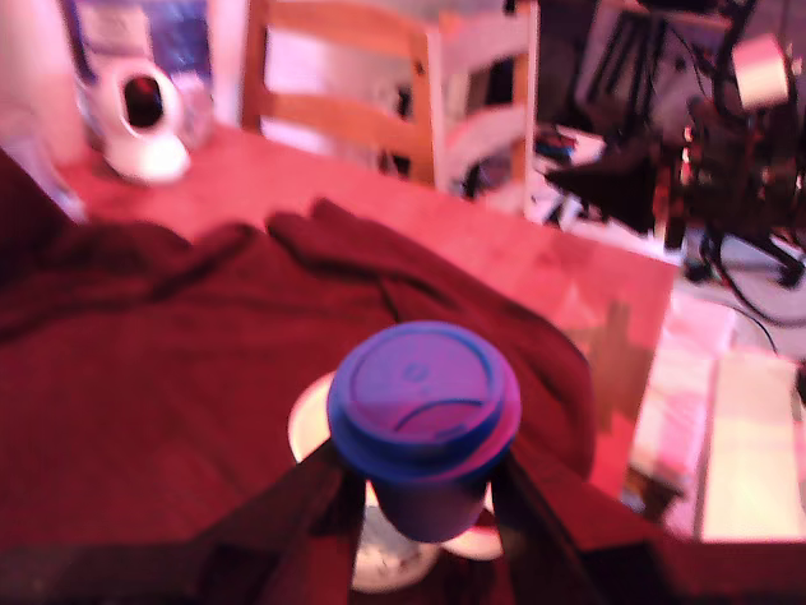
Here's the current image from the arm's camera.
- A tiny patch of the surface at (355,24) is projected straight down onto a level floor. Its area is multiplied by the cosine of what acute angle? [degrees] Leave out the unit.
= 89
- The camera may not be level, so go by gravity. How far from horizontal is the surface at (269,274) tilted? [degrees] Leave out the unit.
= 11
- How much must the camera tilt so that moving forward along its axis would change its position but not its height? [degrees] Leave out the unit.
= 33
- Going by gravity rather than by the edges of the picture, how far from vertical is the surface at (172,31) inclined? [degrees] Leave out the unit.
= 1
